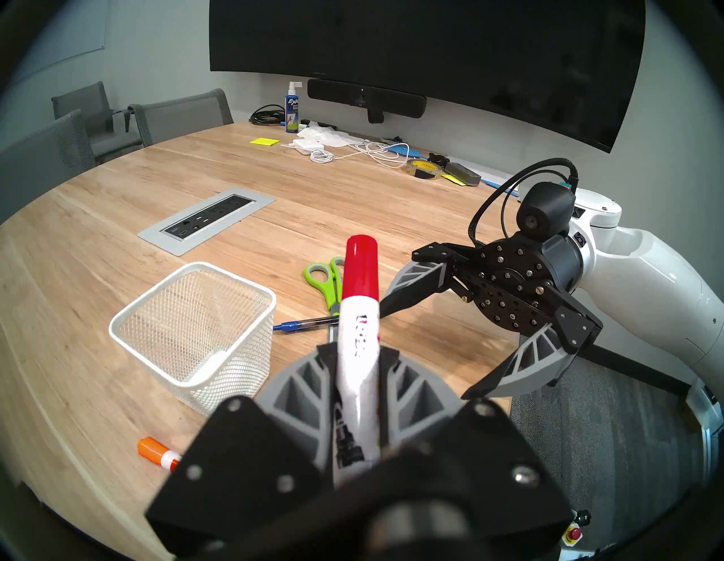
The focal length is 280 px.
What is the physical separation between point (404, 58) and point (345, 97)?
9.96 inches

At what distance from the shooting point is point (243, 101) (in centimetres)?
128.0

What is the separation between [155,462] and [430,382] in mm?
247

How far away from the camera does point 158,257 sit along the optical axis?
1.285 ft

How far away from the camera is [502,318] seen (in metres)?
0.229

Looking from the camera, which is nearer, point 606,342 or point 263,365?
point 263,365

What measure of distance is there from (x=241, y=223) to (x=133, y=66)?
6.822ft

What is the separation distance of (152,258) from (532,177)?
117.0 cm

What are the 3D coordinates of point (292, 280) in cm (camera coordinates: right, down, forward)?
(-9.8, 0.3, 39.3)

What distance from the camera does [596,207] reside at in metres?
0.241

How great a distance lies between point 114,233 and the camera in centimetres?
42.3

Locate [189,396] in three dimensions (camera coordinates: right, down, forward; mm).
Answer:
(-110, 75, 162)

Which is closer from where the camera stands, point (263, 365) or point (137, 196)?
point (263, 365)

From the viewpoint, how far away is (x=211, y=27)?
3.208 feet

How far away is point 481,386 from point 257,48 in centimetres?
139.7

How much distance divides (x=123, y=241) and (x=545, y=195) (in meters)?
0.582

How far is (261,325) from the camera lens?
19.8cm

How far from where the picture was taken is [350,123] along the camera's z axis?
1155 millimetres

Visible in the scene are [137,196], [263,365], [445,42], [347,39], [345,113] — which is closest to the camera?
[263,365]

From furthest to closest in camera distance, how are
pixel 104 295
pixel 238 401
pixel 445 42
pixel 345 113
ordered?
pixel 345 113, pixel 445 42, pixel 104 295, pixel 238 401

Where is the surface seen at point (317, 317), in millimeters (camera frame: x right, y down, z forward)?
(-54, 50, 346)

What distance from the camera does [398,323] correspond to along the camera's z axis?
0.357 meters

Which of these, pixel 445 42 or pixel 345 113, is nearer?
pixel 445 42
